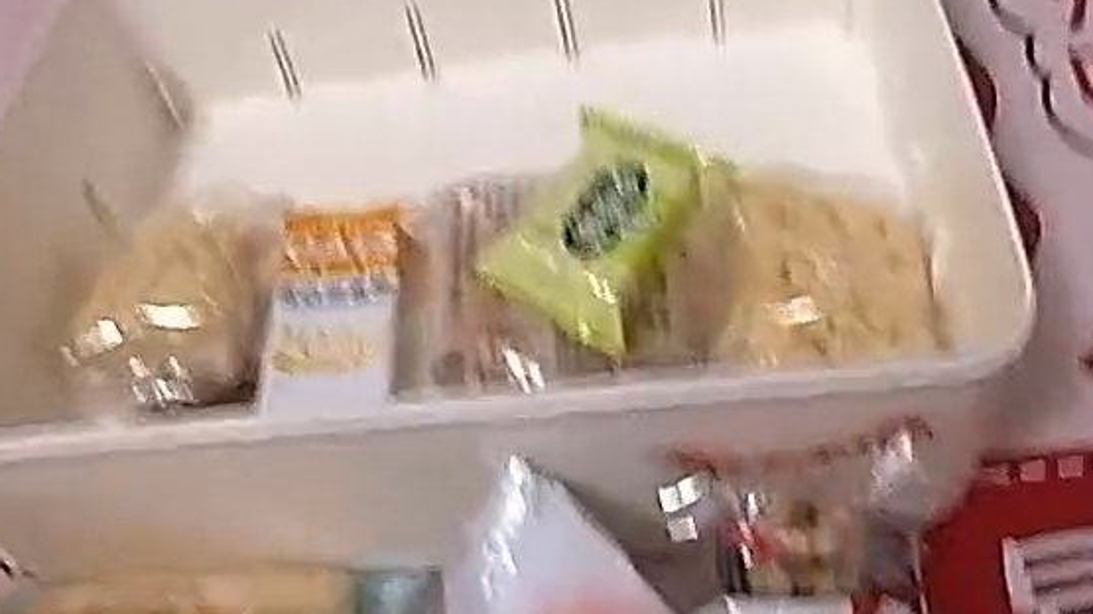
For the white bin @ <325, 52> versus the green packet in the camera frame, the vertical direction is up.
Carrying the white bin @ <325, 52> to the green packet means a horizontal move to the right in the frame.
